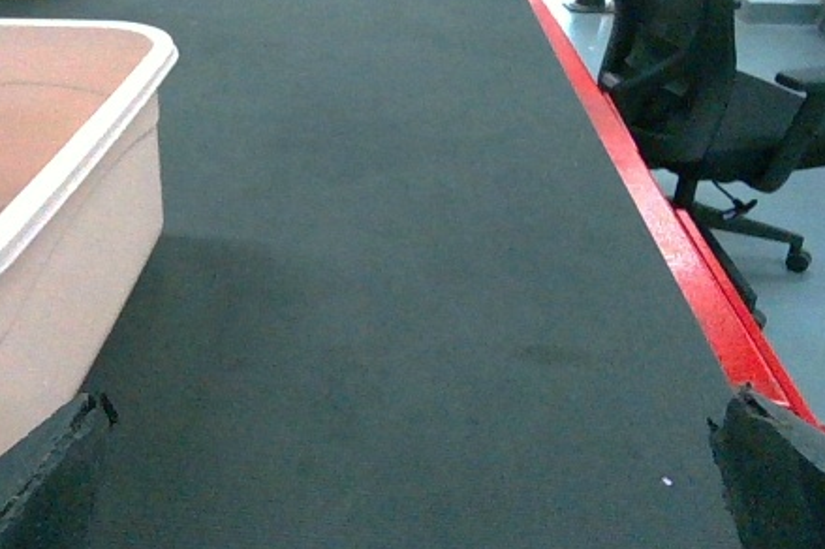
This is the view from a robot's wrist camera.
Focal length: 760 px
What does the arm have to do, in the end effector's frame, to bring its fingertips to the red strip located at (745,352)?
23.0 cm right / 21.1 cm down / 28.6 cm forward.
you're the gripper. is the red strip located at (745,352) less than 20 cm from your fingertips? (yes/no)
No.
